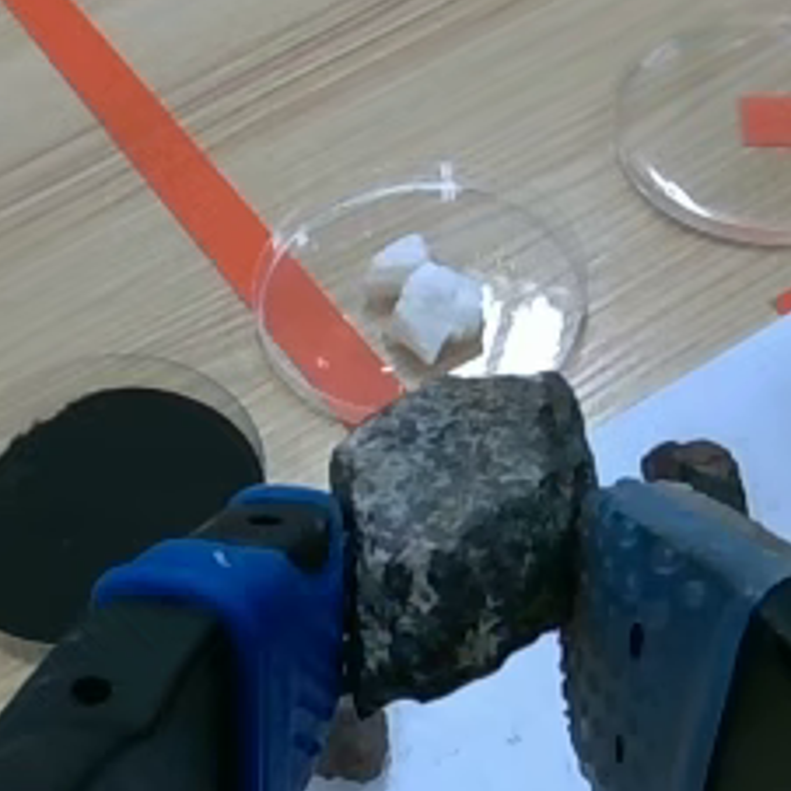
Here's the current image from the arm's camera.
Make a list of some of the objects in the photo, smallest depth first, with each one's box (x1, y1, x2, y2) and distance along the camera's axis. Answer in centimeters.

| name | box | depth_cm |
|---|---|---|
| white chunk | [388, 262, 483, 364] | 35.6 |
| white chunk | [364, 234, 430, 308] | 36.7 |
| clear petri dish | [256, 164, 588, 424] | 37.5 |

